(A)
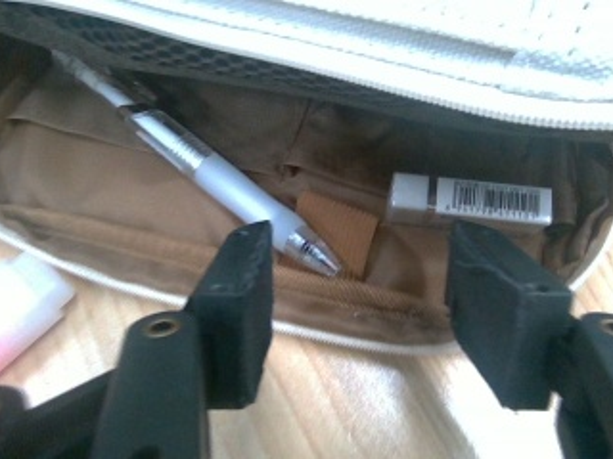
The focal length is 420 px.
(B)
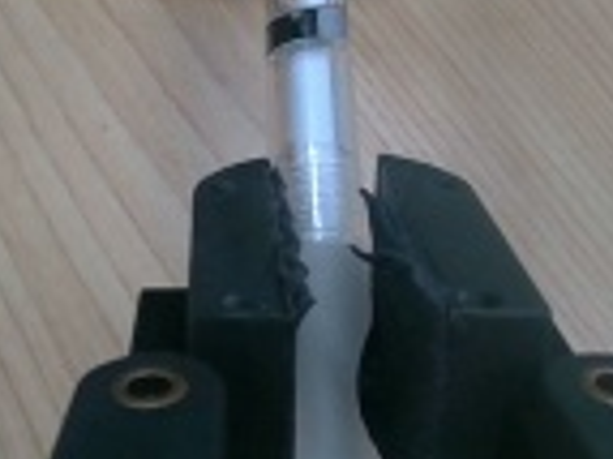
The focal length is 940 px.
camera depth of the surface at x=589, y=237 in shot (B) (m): 0.169
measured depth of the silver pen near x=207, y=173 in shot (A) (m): 0.133
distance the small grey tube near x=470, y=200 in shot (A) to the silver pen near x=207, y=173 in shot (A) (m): 0.080
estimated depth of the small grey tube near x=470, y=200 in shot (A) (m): 0.114
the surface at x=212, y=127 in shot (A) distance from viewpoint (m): 0.150
